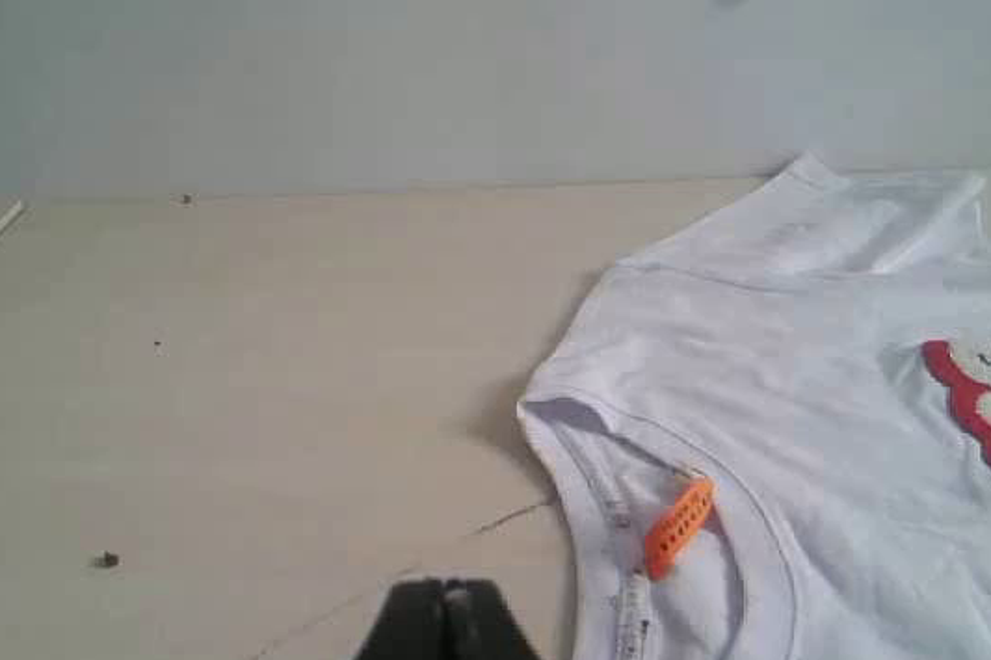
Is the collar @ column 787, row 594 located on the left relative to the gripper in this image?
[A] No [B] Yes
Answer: [A] No
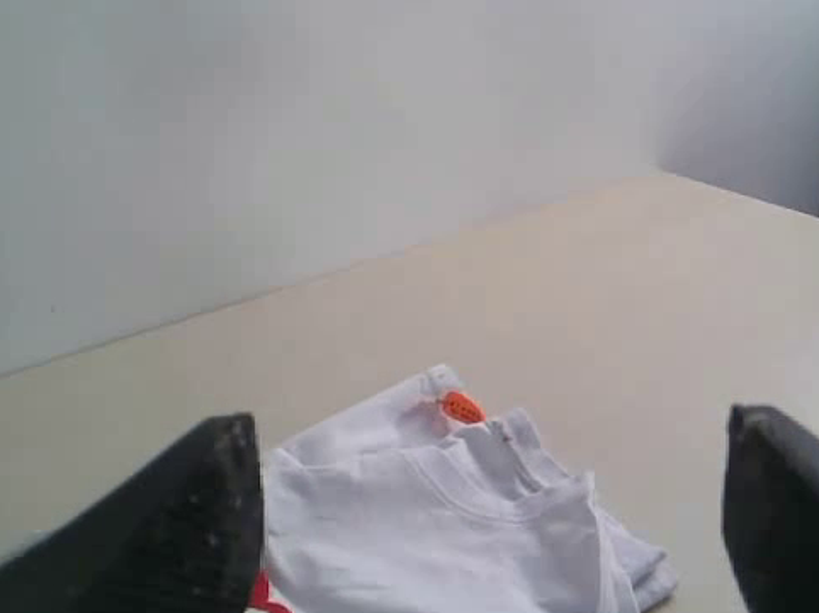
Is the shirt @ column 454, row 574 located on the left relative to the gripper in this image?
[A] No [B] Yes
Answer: [B] Yes
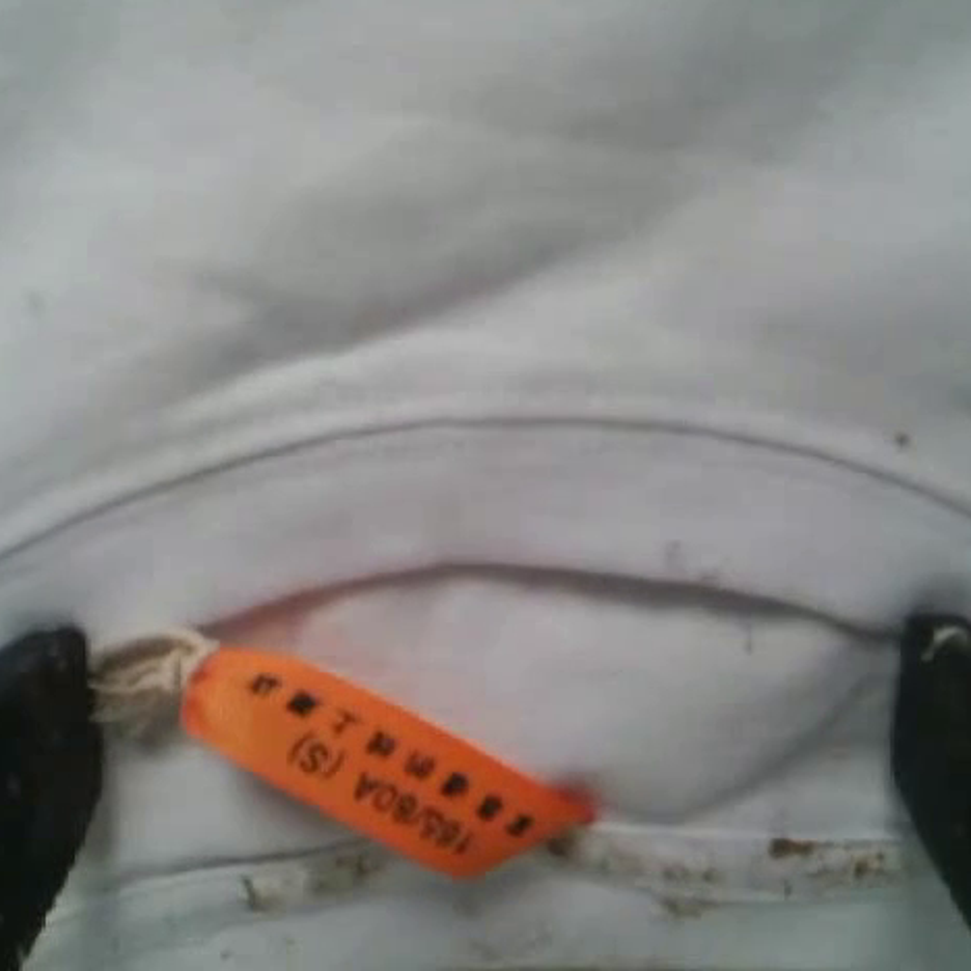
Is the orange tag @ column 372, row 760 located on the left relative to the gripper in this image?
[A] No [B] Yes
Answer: [B] Yes
